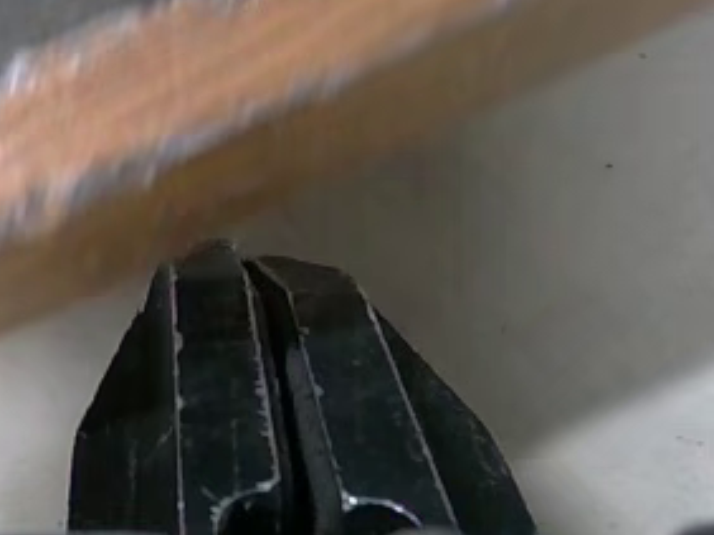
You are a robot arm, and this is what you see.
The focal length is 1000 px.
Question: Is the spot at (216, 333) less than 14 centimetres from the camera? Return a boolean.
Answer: True

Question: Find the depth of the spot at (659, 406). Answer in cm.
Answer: 11.7 centimetres.

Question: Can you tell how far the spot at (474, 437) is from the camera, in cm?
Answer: 7.5 centimetres.

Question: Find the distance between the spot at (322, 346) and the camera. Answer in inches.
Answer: 3.2 inches.

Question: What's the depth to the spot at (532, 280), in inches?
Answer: 4.7 inches.

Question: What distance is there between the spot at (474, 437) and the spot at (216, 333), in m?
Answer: 0.022 metres.

